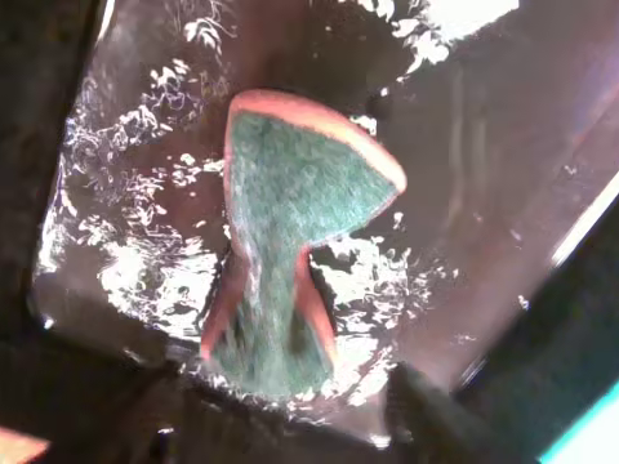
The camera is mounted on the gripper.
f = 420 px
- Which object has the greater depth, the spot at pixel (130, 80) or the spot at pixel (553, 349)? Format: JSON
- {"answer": "spot at pixel (553, 349)"}
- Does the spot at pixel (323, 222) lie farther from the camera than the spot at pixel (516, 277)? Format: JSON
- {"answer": false}
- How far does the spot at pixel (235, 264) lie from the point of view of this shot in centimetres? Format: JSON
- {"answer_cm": 14.3}
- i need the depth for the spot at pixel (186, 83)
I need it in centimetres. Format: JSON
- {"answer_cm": 12.6}
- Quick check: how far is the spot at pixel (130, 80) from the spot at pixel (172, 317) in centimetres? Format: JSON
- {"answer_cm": 8.6}
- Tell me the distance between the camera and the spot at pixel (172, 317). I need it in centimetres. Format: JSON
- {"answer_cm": 15.8}
